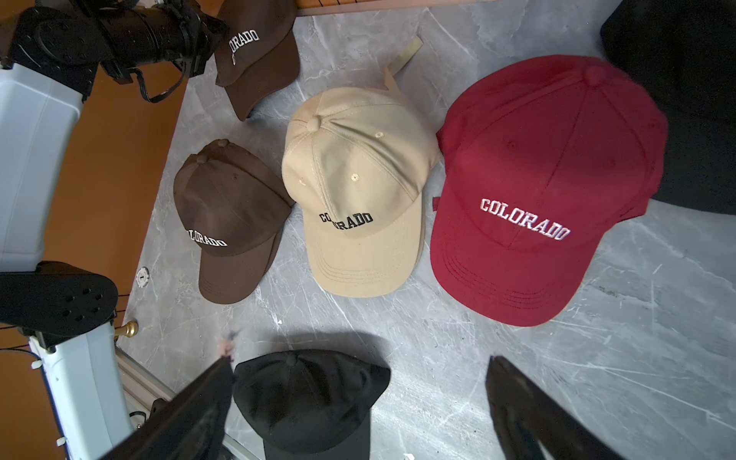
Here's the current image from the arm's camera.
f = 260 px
First claim: the red cap at pixel (553,135) is closer to the camera than the plain black fabric baseball cap at pixel (305,395). Second claim: the plain black fabric baseball cap at pixel (305,395) is closer to the camera than the red cap at pixel (553,135). Which should be accepted, the second claim or the first claim?
A) the first claim B) the second claim
A)
Which side of the red cap at pixel (553,135), left or right from the camera's view, is farther from the beige cap at pixel (361,155) for a hand to reach in?
A) right B) left
A)
If the robot grabbed the red cap at pixel (553,135) when it meant to grab the beige cap at pixel (361,155), did it err to the left or right?
A) right B) left
A)
After turning the picture upside down, would the red cap at pixel (553,135) end up nearer the bottom edge than the plain black fabric baseball cap at pixel (305,395)?
A) yes B) no
A)
